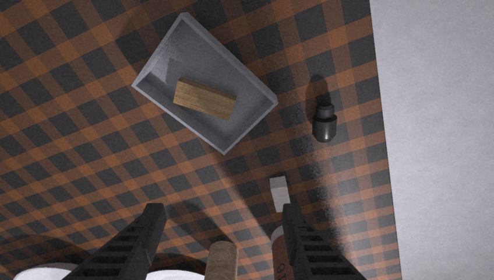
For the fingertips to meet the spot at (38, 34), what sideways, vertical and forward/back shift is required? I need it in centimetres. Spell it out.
left seventeen centimetres, up nine centimetres, forward thirteen centimetres

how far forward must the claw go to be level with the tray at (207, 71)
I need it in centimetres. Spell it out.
twelve centimetres

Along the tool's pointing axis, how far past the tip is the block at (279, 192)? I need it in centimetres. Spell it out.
ten centimetres

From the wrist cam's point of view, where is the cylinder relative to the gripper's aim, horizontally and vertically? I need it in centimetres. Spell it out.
left two centimetres, down nineteen centimetres

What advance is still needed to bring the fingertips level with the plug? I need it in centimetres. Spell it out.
ten centimetres

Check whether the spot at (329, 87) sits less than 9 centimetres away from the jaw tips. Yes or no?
no

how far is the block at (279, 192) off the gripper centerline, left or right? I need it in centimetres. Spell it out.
right five centimetres

